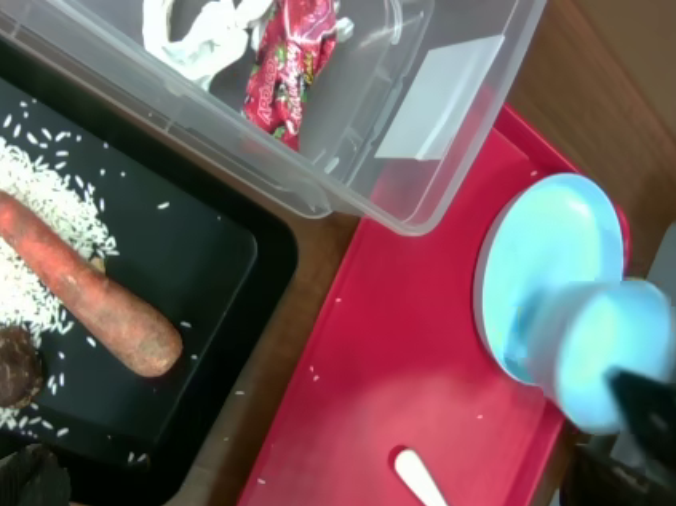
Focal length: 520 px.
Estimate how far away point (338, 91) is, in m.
0.341
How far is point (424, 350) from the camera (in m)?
0.415
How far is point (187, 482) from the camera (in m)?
0.339
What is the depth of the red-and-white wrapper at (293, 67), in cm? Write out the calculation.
Real size: about 3.5 cm
Edges: (258, 54), (317, 76)
Size in the image = sqrt((317 - 258)^2 + (76 - 54)^2) = 63 px
Distance from the camera = focal length * real size / size in the image = 520 * 3.5 / 63 = 28.9 cm
